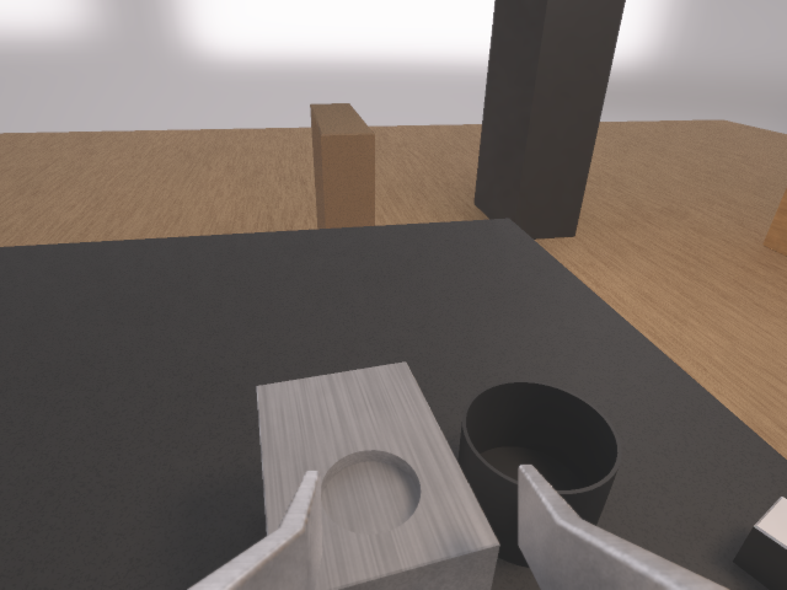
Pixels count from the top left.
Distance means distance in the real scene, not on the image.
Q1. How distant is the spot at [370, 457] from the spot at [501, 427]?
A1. 10.7 centimetres

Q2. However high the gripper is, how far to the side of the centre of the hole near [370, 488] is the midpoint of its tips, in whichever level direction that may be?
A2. 2.5 centimetres

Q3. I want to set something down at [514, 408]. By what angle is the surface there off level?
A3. 89°

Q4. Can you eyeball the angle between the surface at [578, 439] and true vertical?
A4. 1°

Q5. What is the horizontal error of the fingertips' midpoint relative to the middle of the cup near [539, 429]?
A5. 9.4 centimetres

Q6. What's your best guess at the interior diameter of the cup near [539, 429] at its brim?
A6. 6.5 centimetres

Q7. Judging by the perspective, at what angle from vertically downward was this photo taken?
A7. 61°

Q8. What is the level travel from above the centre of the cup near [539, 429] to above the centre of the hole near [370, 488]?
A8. 8.9 centimetres

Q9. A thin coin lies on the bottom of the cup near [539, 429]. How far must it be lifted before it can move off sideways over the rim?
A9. 4.4 centimetres

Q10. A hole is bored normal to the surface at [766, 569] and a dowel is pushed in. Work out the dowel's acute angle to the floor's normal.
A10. 90°

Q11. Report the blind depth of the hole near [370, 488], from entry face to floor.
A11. 0.6 centimetres

